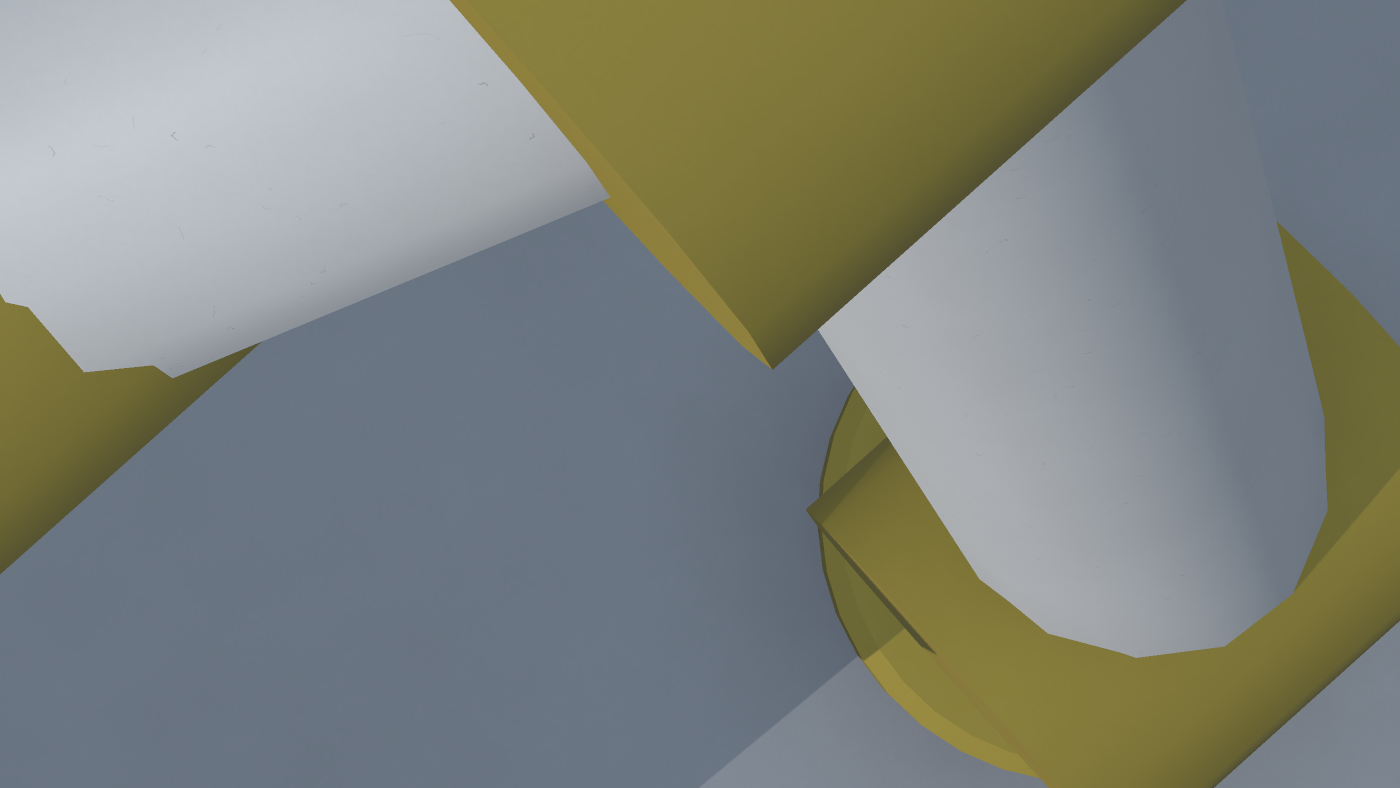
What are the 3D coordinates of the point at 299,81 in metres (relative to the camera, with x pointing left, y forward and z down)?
(0.040, 0.411, -0.032)

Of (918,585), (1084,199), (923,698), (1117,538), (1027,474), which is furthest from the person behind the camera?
(923,698)

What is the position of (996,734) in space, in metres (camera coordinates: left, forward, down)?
(-0.062, 0.854, 0.071)

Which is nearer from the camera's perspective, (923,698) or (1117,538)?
(1117,538)

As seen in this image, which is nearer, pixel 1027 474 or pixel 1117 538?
pixel 1027 474

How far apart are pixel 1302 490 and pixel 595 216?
0.269m

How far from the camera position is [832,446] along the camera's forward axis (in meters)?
0.860

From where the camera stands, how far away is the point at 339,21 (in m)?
0.406

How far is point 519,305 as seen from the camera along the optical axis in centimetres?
89.2

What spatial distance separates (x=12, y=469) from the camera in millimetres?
444

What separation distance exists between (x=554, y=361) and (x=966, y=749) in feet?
0.410

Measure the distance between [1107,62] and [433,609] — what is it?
19.40 inches

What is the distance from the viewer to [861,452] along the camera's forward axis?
0.856 m

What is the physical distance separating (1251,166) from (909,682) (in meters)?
0.329

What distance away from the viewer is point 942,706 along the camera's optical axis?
0.854 metres

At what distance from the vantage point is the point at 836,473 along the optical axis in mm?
858

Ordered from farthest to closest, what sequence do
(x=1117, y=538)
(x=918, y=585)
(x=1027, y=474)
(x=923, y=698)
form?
(x=923, y=698), (x=918, y=585), (x=1117, y=538), (x=1027, y=474)

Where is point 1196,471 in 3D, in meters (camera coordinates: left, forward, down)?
(-0.072, 0.592, 0.011)

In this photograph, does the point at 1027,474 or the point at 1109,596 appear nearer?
the point at 1027,474

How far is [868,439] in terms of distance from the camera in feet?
2.809

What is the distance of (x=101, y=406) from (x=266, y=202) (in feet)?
0.130

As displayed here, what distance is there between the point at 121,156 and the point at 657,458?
476mm

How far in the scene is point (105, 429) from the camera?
45.1cm
